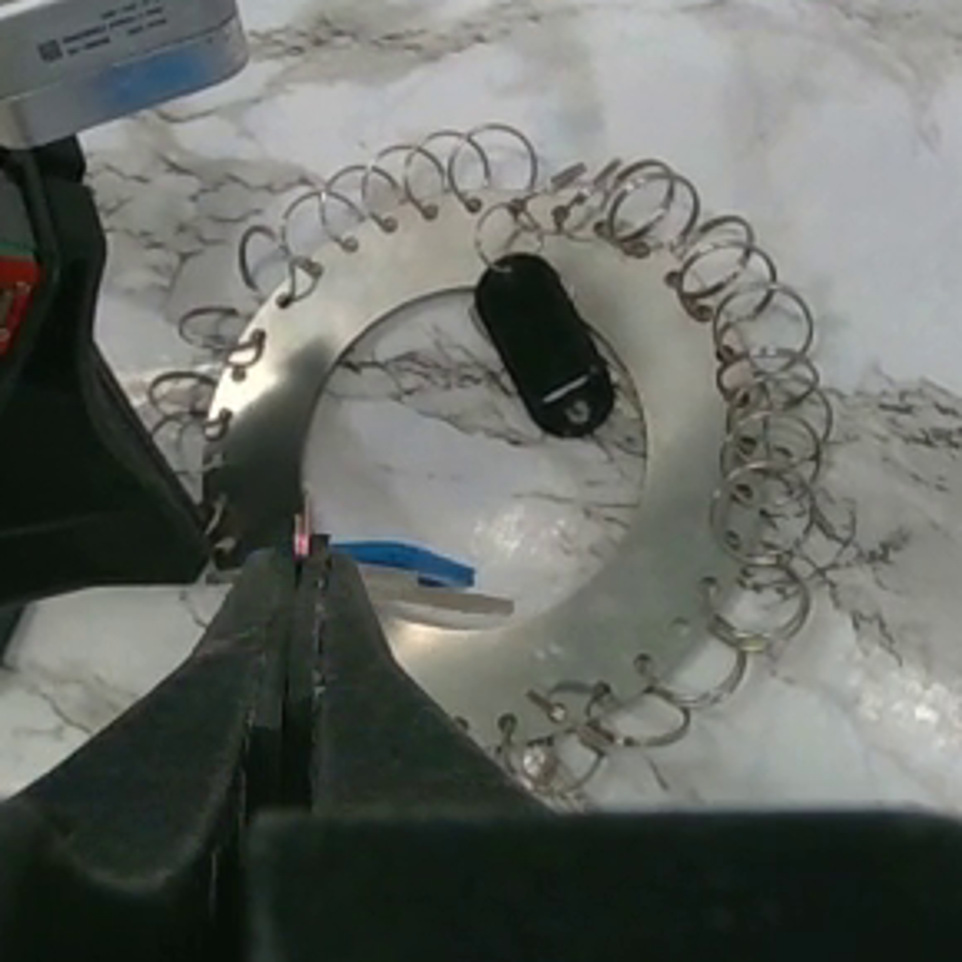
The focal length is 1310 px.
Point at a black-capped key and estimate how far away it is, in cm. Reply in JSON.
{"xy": [532, 320], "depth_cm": 32.1}
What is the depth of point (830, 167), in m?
0.315
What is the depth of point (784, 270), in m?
0.312
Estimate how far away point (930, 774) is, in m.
0.274
